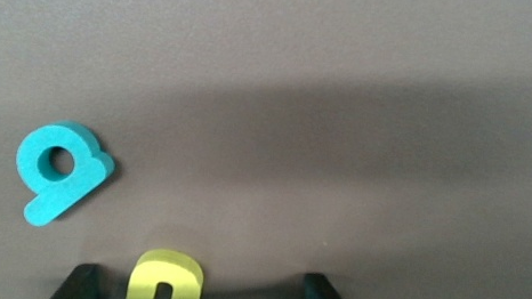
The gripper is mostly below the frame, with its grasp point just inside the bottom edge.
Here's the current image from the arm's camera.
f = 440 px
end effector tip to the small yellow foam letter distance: 1.2 in
